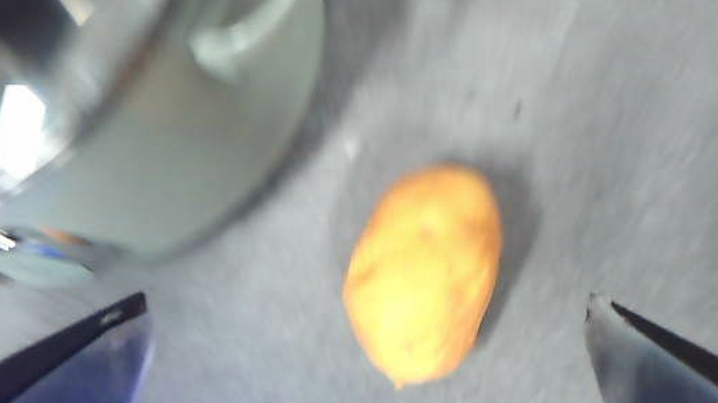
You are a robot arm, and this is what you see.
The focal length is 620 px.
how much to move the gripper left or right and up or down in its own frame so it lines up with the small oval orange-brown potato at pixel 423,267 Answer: Go 2.1 cm right and 4.6 cm down.
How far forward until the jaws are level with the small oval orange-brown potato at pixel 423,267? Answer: Still 10.3 cm.
